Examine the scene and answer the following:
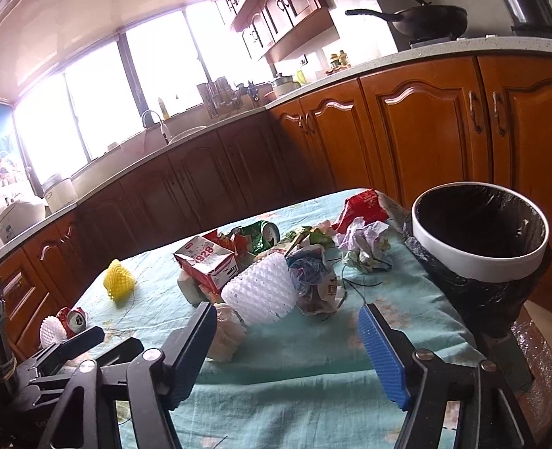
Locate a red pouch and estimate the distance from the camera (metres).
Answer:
(360, 205), 0.323 metres

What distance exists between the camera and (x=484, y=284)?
0.17 meters

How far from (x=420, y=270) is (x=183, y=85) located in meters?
2.21

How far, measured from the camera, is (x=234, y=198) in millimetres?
1615

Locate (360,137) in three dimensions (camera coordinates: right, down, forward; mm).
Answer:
(329, -350, 890)

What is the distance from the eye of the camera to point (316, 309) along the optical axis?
9.26 inches

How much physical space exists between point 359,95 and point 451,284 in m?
0.80

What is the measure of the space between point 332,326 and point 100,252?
1.69 metres

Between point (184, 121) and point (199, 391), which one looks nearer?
point (199, 391)

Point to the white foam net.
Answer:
(259, 293)

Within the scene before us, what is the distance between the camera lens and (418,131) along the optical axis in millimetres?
630

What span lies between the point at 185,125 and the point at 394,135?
5.134 ft

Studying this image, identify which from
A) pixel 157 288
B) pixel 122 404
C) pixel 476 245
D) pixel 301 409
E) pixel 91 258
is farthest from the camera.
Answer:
pixel 91 258

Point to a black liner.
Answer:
(486, 299)

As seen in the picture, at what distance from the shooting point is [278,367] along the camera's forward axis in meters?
0.20

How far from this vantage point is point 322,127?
3.570ft

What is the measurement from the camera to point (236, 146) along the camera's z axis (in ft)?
5.00

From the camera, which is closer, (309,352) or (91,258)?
(309,352)

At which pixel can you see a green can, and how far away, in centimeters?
[265,235], 37.4 centimeters

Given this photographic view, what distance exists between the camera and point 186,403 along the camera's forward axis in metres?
0.18

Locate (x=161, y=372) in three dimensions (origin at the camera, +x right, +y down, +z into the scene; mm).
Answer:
(-38, 48, 63)
